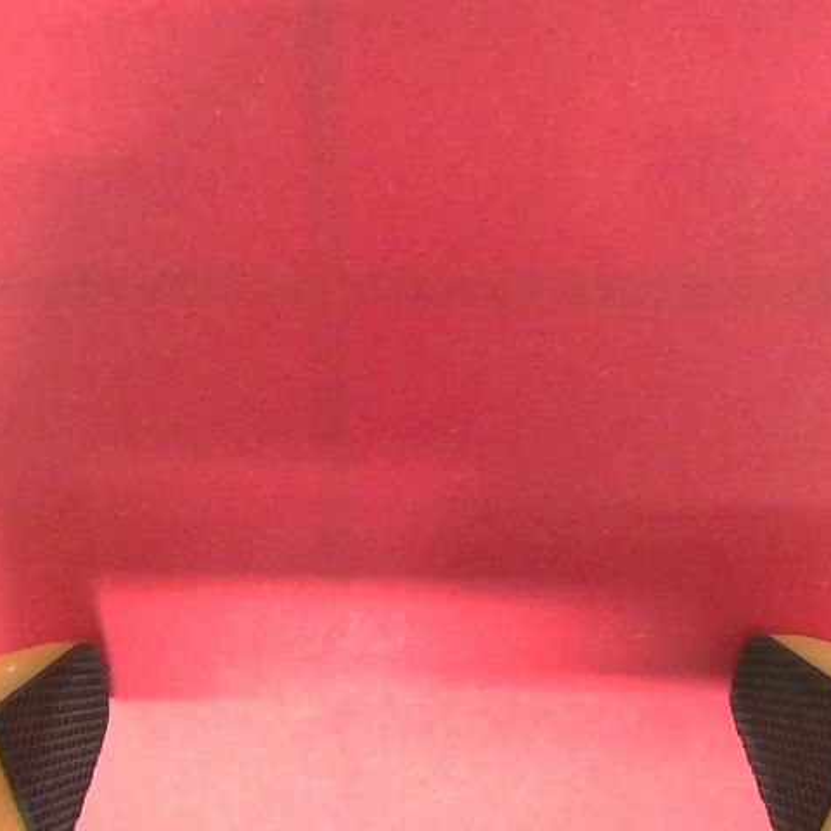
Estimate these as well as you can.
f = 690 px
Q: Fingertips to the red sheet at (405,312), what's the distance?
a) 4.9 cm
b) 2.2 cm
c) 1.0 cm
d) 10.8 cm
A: a
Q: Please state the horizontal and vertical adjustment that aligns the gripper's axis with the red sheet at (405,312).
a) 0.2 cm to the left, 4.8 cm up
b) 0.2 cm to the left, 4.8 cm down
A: a
